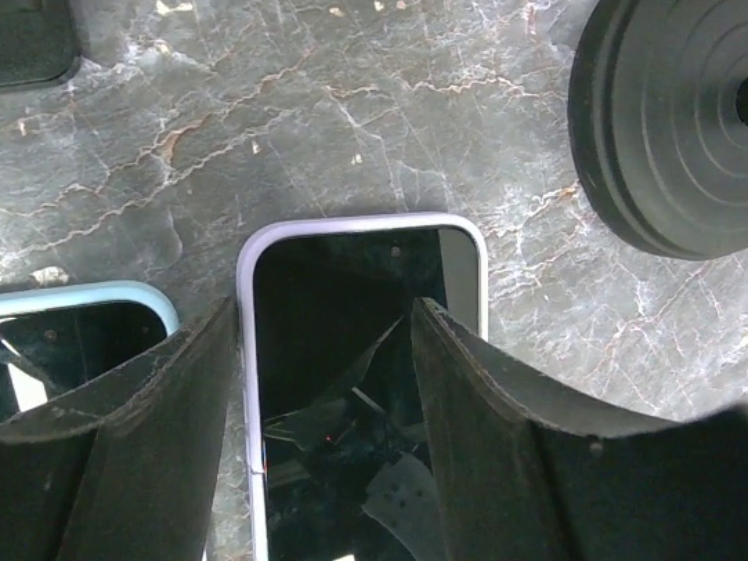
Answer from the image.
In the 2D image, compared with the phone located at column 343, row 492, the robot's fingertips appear higher.
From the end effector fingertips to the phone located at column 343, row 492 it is 57 mm.
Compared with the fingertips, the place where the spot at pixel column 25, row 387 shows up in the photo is lower.
